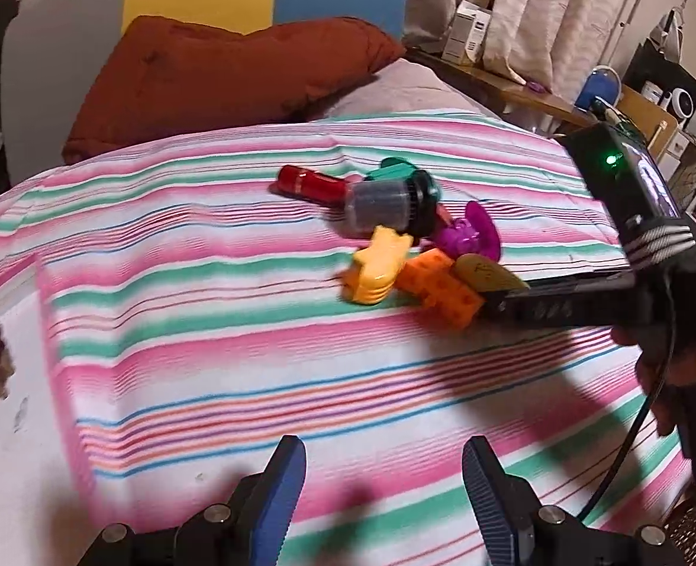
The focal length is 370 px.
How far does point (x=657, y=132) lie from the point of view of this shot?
53.1 in
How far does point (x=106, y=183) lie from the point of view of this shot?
12.4 in
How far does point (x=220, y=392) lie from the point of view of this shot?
7.0 in
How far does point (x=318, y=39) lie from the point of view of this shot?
19.7 in
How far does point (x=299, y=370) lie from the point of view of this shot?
7.7 in
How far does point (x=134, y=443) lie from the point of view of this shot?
6.0 in
